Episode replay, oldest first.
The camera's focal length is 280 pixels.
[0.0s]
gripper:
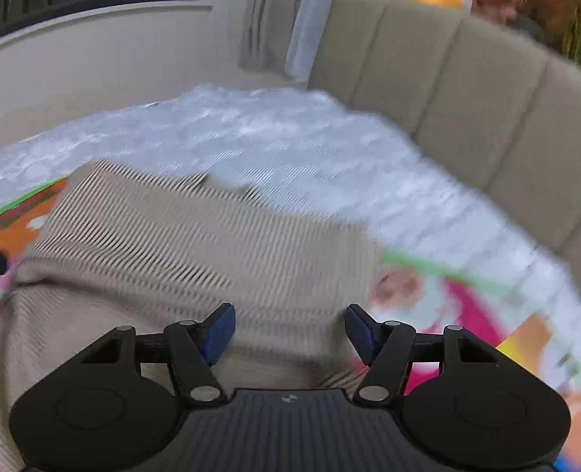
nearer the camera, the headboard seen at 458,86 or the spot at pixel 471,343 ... The spot at pixel 471,343.
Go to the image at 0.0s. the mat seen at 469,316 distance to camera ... 21.8 cm.
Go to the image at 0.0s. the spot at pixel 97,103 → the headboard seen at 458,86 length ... 140.9 cm.
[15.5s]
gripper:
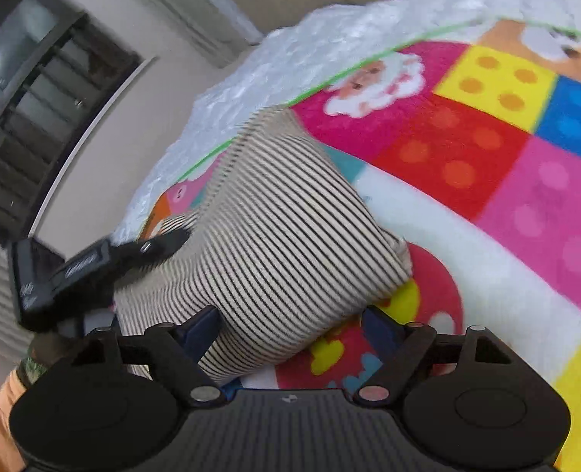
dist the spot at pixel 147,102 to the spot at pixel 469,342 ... 166.7 cm.
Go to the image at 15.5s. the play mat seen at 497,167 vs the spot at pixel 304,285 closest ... The spot at pixel 304,285.
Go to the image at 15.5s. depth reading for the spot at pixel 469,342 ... 7.2 cm.
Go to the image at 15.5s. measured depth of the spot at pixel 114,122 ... 122.1 cm.
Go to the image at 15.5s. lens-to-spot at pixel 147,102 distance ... 129.7 cm.
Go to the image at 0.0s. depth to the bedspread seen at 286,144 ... 40.5 cm.
